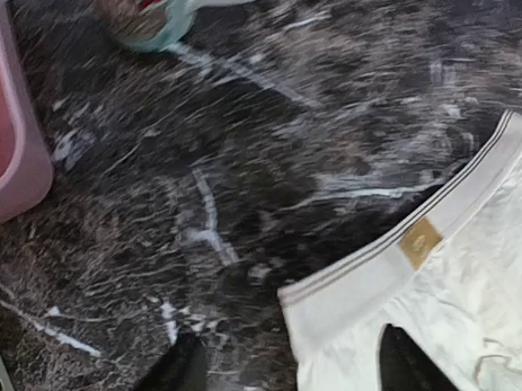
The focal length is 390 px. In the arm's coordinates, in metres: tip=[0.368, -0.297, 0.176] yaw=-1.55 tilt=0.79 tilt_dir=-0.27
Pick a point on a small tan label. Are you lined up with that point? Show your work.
Small tan label: pixel (421, 238)
Going straight down, the gripper lands at: (224, 302)
Error right in the image ≈ 0.149 m
Error up in the image ≈ 0.042 m
Image right, in the arm's axes = (cos(yaw), sin(yaw)) = (cos(-1.55), sin(-1.55)) = (0.021, -1.000)
Image up, in the arm's axes = (-sin(yaw), cos(yaw)) = (1.000, 0.021)
Move = error right × image right + error up × image up = 0.149 × (0.021, -1.000) + 0.042 × (1.000, 0.021) = (0.045, -0.148) m
New position = tip + move = (0.368, -0.297) + (0.045, -0.148) = (0.413, -0.445) m
Distance to move = √(0.045² + (-0.148)²) = 0.155 m
Lined up (within 0.02 m)? 0.155 ≥ 0.02, so no
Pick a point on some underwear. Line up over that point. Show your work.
Underwear: pixel (509, 277)
Going straight down, the gripper lands at: (224, 302)
Error right in the image ≈ 0.241 m
Error up in the image ≈ 0.001 m
Image right, in the arm's axes = (cos(yaw), sin(yaw)) = (cos(-1.55), sin(-1.55)) = (0.021, -1.000)
Image up, in the arm's axes = (-sin(yaw), cos(yaw)) = (1.000, 0.021)
Move = error right × image right + error up × image up = 0.241 × (0.021, -1.000) + 0.001 × (1.000, 0.021) = (0.006, -0.241) m
New position = tip + move = (0.368, -0.297) + (0.006, -0.241) = (0.374, -0.538) m
Distance to move = √(0.006² + (-0.241)²) = 0.241 m
Lined up before the move (within 0.02 m)? 0.241 ≥ 0.02, so no
